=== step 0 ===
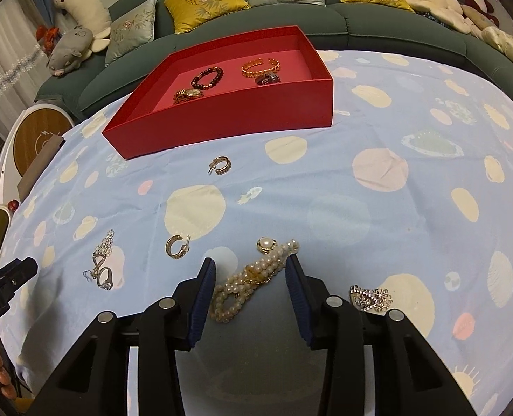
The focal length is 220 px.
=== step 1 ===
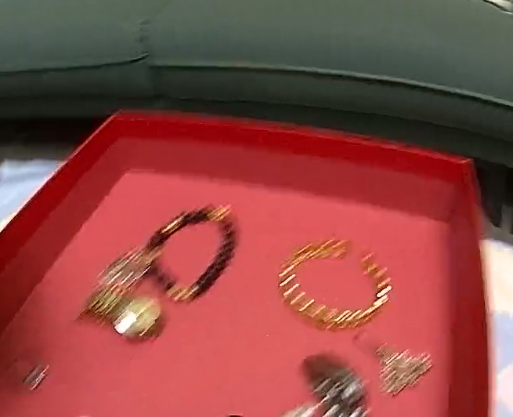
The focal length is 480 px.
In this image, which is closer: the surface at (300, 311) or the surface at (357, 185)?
The surface at (300, 311).
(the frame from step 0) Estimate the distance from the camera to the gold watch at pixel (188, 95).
250 millimeters.
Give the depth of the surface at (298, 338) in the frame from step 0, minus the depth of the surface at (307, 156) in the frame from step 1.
-208 millimeters.
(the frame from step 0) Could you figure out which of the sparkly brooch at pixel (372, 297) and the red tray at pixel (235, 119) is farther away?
The red tray.
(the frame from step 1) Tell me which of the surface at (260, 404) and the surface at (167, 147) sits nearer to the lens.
The surface at (260, 404).
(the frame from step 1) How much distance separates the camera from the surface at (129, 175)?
349 millimeters.
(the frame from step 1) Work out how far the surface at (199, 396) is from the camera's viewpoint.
208 millimeters.
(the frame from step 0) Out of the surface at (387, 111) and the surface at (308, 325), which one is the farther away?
The surface at (387, 111).
